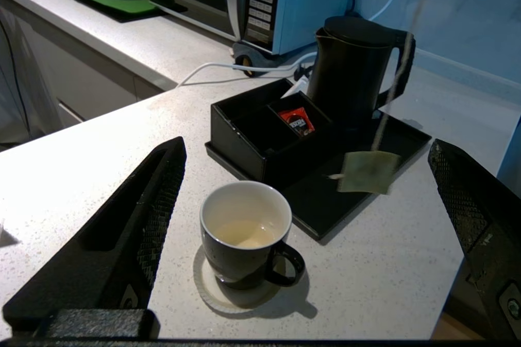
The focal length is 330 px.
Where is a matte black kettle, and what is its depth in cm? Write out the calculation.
Pixel: (356, 42)
Edges: (344, 125), (371, 22)
Apparent size = sqrt((371 - 344)^2 + (125 - 22)^2) = 106 px
Actual size: about 17.2 cm
Depth = focal length * actual size / apparent size = 330 * 17.2 / 106 = 53.5 cm
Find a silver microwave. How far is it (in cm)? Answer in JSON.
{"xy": [267, 11], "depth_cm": 74.1}
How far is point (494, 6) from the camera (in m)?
0.811
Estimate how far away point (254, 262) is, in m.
0.330
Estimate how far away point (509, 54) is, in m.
0.843
